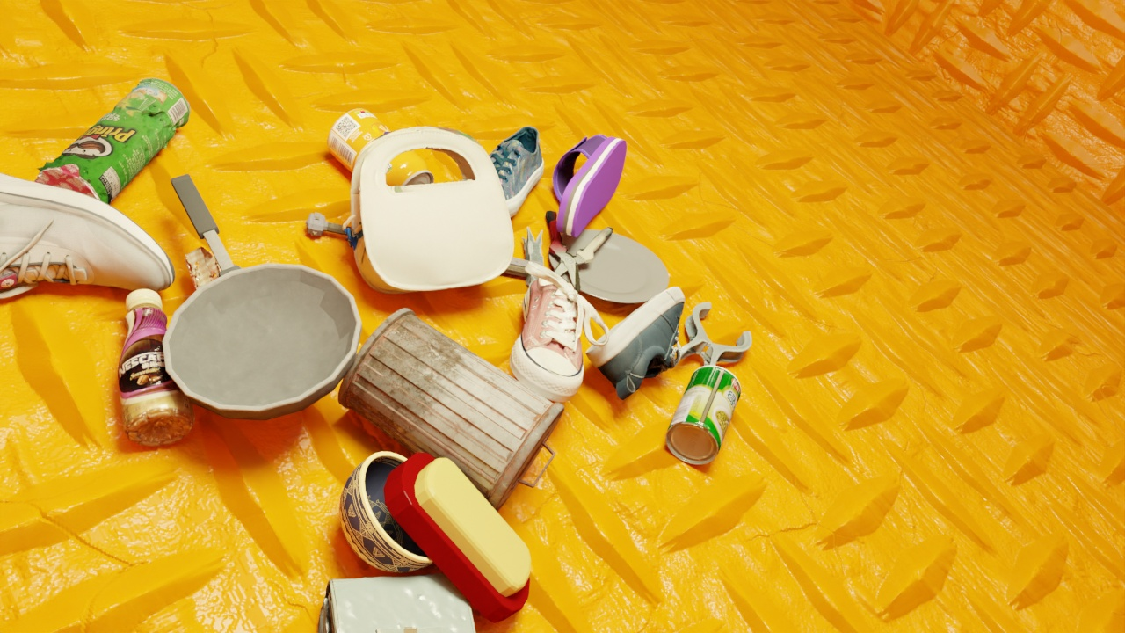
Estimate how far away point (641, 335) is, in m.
1.001
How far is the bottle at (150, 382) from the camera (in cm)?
77.5
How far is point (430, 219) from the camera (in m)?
0.939
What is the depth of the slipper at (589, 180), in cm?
121.6
